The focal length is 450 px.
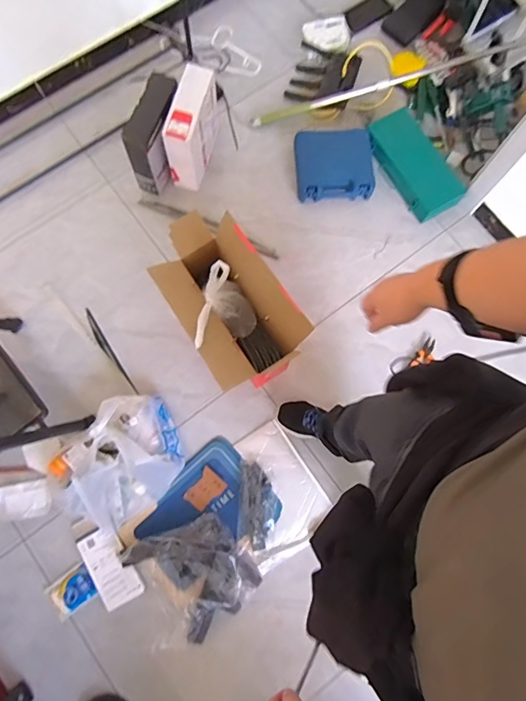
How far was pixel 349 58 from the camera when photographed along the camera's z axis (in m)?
1.51

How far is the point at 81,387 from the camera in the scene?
1366mm

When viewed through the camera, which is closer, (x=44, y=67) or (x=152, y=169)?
(x=152, y=169)

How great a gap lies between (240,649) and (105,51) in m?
1.92

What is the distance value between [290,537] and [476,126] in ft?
4.67

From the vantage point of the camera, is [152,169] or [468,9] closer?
[152,169]

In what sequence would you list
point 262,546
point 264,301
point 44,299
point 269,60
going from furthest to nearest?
point 269,60, point 44,299, point 262,546, point 264,301

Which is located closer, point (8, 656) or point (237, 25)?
point (8, 656)

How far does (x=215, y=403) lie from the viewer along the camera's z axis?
1.37 meters

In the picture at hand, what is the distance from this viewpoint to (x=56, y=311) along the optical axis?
4.535 feet

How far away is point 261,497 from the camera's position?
4.103ft

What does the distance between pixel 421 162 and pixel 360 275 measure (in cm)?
39.8

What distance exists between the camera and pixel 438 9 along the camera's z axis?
1.66 meters

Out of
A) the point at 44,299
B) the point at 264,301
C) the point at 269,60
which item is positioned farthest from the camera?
the point at 269,60

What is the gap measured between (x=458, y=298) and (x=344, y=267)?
1039 mm

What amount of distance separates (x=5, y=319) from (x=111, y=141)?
2.245 feet

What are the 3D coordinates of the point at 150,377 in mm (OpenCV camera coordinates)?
(-336, 81, 1360)

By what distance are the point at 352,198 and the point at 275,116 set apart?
1.335 ft

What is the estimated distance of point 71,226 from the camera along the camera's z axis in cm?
148.0

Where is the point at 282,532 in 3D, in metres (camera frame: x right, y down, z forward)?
(0.053, 0.507, 1.267)

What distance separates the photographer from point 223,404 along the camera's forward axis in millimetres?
1372

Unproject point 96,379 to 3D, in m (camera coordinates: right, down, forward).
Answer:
(-0.500, 0.087, 1.362)

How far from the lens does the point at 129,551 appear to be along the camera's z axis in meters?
1.22
